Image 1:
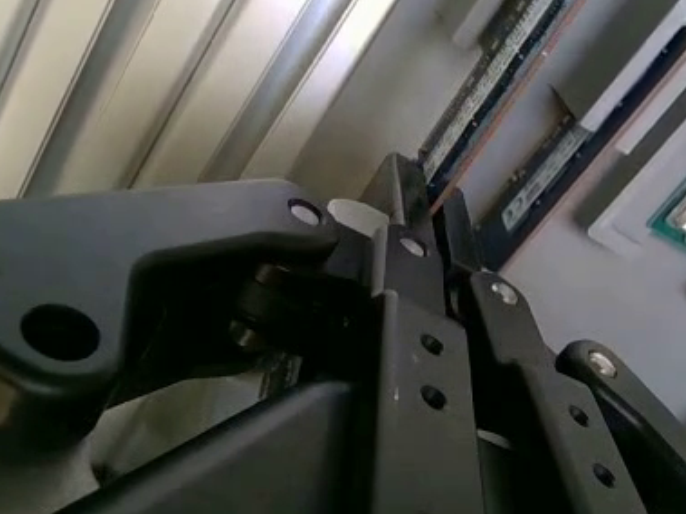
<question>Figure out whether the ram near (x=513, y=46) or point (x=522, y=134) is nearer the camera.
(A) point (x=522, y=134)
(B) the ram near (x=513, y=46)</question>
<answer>(B)</answer>
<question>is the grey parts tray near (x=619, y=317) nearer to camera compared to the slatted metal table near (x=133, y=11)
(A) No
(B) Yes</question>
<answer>(A)</answer>
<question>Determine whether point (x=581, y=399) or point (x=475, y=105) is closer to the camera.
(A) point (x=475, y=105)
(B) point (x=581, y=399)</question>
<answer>(B)</answer>
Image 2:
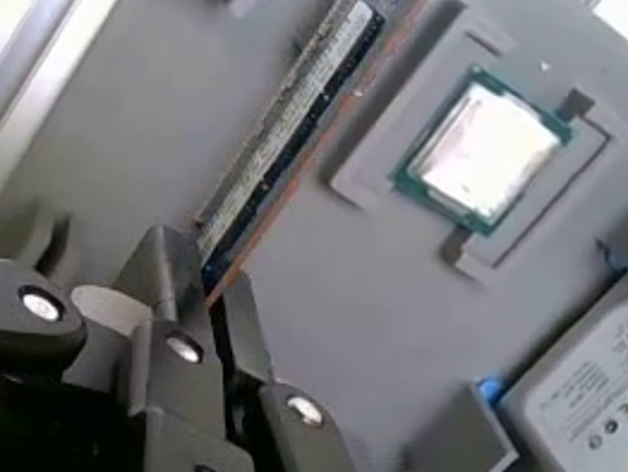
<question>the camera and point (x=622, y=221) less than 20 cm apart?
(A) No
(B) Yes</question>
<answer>(A)</answer>
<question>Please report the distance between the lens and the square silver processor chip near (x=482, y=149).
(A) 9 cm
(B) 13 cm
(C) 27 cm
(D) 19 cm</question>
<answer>(C)</answer>
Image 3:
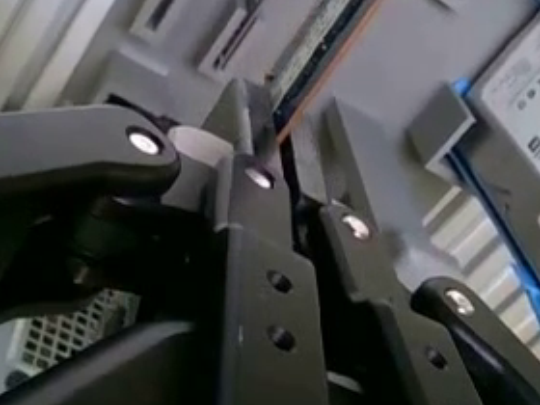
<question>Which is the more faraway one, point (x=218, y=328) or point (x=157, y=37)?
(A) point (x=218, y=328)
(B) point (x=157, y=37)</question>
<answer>(B)</answer>
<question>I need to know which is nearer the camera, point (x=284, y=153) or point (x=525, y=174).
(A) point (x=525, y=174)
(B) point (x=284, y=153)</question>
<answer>(B)</answer>
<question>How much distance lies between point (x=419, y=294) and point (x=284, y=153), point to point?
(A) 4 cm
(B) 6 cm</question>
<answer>(A)</answer>
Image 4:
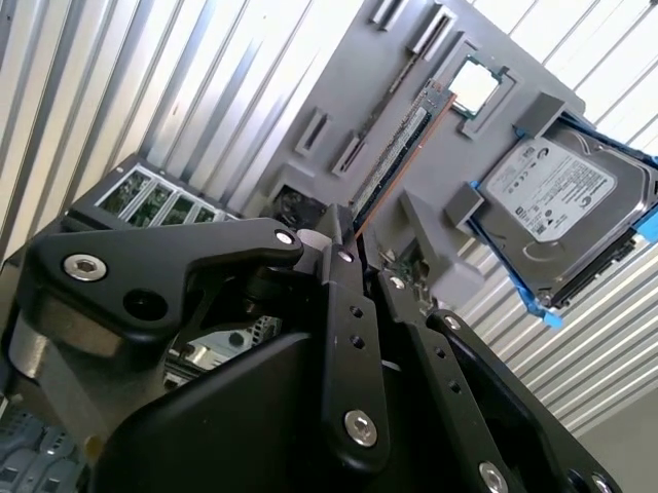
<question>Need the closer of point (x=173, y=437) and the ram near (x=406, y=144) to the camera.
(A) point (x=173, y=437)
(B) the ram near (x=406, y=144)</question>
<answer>(A)</answer>
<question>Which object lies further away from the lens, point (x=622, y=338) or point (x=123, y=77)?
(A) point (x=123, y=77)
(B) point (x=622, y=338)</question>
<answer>(B)</answer>
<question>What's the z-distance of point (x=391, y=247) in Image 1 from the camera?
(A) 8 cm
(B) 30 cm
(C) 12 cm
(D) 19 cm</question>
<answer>(C)</answer>
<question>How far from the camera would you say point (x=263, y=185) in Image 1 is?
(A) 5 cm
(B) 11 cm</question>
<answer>(B)</answer>
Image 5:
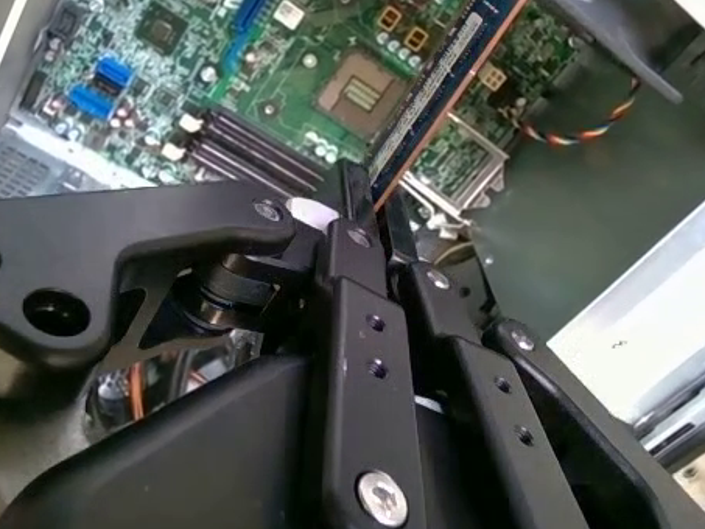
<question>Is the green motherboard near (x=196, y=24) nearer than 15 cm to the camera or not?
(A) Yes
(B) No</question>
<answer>(B)</answer>
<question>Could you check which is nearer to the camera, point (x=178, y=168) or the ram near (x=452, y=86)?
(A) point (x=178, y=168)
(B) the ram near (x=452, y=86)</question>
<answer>(B)</answer>
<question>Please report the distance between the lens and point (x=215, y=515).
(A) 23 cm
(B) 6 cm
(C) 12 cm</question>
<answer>(B)</answer>
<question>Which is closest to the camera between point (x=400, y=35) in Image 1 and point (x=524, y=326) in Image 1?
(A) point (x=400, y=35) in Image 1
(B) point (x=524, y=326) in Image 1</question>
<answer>(B)</answer>
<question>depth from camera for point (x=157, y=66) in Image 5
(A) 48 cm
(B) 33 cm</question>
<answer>(B)</answer>
